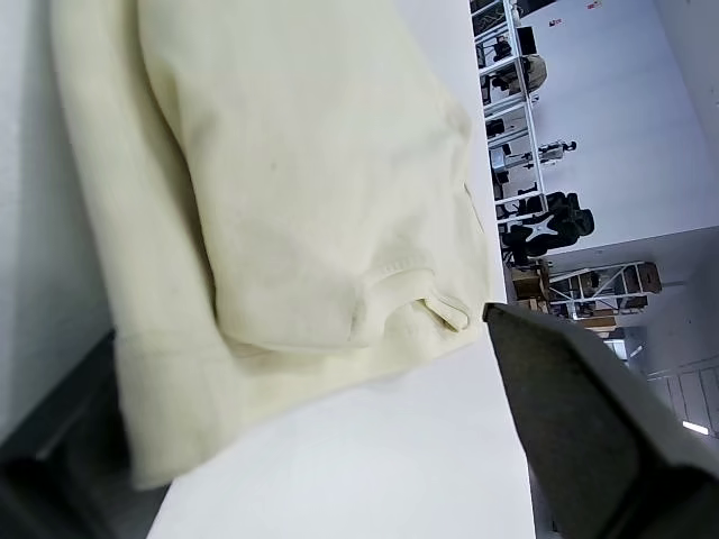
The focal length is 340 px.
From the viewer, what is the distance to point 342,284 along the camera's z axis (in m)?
0.10

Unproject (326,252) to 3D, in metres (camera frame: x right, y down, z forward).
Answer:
(-0.010, -0.011, 0.100)

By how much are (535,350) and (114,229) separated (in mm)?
87

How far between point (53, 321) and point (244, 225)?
0.04 m

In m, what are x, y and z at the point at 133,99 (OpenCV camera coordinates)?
(-0.047, -0.040, 0.071)

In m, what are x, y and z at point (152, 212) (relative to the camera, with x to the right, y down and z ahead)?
(-0.040, -0.015, 0.067)

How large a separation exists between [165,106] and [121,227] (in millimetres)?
30

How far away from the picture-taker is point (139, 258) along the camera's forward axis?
63 mm

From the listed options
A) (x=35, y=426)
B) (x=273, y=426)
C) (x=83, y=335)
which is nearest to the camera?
(x=35, y=426)

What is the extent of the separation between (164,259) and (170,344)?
0.053 feet

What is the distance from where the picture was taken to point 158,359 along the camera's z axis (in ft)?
0.20

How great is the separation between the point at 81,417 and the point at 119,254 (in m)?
0.03

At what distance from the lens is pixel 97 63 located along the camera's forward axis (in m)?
0.07

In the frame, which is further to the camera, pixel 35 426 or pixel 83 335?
pixel 83 335

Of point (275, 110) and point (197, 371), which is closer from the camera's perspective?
point (197, 371)

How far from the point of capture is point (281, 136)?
0.10m

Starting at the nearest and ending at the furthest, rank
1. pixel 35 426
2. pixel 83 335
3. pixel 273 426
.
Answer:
pixel 35 426 → pixel 83 335 → pixel 273 426

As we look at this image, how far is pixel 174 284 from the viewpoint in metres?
0.07

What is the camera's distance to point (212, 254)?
7.4 cm

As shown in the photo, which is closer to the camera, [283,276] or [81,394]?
[81,394]

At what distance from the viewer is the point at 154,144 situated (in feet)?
0.23

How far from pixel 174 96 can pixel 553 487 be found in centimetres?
11.3

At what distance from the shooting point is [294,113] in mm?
103
